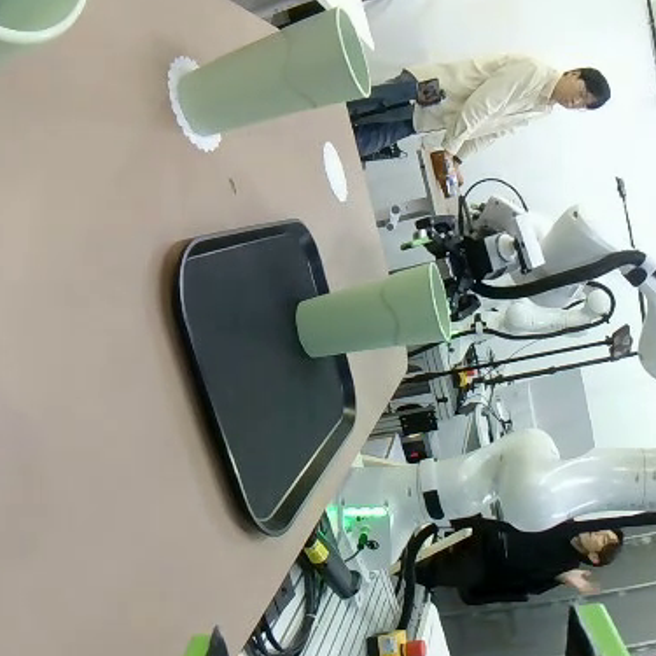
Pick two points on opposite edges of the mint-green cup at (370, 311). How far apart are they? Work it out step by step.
True size ≈ 6.9 cm
Edge pixels: (365, 284), (378, 347)
Size in the image = √((378 - 365)² + (347 - 284)²) = 64 px
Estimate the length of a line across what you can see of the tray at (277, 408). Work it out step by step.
True size ≈ 26.3 cm
Edge pixels: (233, 232), (304, 499)
Size in the image = √((304 - 233)² + (499 - 232)²) = 276 px
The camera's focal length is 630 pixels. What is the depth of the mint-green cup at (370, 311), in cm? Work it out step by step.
Distance = focal length · true size / size in the image = 630 · 6.9 / 64 = 67.9 cm
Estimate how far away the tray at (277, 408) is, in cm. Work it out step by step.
Distance = focal length · true size / size in the image = 630 · 26.3 / 276 = 60.0 cm
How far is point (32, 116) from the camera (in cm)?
31.4
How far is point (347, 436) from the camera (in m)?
0.76
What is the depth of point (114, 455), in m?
0.36
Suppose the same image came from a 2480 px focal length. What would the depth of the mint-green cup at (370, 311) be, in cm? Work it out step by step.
Distance = focal length · true size / size in the image = 2480 · 6.9 / 64 = 267.4 cm
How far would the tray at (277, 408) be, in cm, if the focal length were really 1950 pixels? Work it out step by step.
Distance = focal length · true size / size in the image = 1950 · 26.3 / 276 = 185.8 cm
